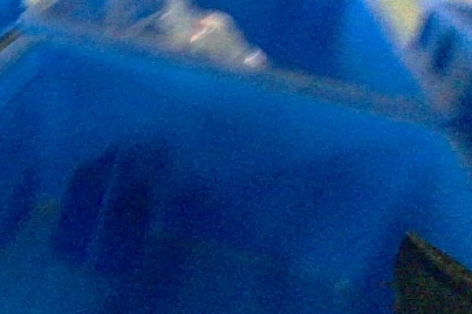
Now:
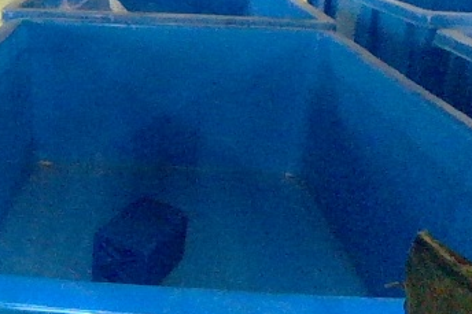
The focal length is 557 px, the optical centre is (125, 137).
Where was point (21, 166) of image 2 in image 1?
[9, 222]
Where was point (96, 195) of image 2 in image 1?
[94, 274]
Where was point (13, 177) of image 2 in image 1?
out of view
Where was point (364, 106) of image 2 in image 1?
hidden
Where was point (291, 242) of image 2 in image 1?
out of view
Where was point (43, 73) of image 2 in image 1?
[58, 106]
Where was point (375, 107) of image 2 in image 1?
out of view
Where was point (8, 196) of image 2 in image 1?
out of view
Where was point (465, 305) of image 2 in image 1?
on the gripper
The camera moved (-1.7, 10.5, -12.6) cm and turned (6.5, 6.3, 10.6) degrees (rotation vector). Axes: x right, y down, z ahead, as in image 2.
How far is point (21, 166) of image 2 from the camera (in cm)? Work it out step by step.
In image 1: (9, 222)
Lens distortion: small
With the camera's turn undone = (9, 222) rotated by (-6.5, -6.3, -10.6) degrees = (-36, 318)
Shift in y = 318 - 166 = 152 px
Pixels from centre = 318 - 137 = 181 px
Depth = (focal length · move down - pixels from centre · move ahead) / shift = (557 · 10.5 - 181 · (-12.6)) / 152 = (5848.5 - (-2280.6)) / 152 = 8129.1 / 152 = 53.5 cm
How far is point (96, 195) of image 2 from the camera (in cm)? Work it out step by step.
In image 1: (94, 274)
Lens distortion: small
With the camera's turn undone = (94, 274) rotated by (-6.5, -6.3, -10.6) degrees = (63, 354)
Shift in y = 354 - 195 = 159 px
Pixels from centre = 354 - 137 = 217 px
Depth = (focal length · move down - pixels from centre · move ahead) / shift = (557 · 10.5 - 217 · (-12.6)) / 159 = (5848.5 - (-2734.2)) / 159 = 8582.7 / 159 = 54.0 cm
